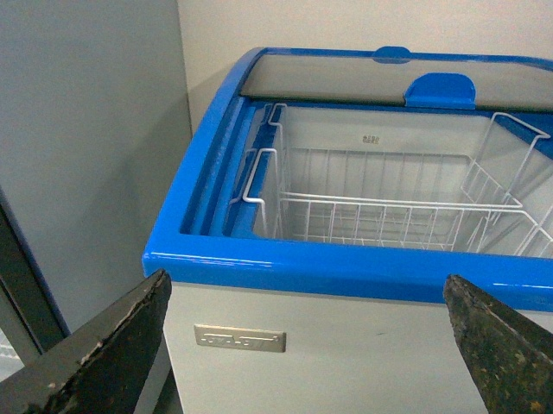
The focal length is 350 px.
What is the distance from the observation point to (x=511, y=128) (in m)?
0.605

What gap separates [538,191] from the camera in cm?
51.5

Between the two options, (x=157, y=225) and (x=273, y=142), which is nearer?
(x=157, y=225)

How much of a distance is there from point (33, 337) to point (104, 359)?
1.448ft

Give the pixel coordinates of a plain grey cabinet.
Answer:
[86, 155]

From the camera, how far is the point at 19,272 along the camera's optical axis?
0.377 metres

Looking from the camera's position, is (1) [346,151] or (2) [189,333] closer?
(2) [189,333]

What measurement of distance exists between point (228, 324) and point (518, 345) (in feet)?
0.710

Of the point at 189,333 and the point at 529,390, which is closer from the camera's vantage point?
the point at 529,390

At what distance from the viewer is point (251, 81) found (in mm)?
486

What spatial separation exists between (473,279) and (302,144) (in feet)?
1.856

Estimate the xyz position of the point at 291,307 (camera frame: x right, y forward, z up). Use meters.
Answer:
(0.011, 0.246, -0.068)

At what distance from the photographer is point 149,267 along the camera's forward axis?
0.229 metres

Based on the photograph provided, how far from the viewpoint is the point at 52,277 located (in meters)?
0.420

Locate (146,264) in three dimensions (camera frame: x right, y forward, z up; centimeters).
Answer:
(-8.6, 22.8, -3.5)

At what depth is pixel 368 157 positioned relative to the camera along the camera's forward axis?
0.744 meters

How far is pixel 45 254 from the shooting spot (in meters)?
0.407

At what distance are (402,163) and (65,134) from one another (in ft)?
2.040
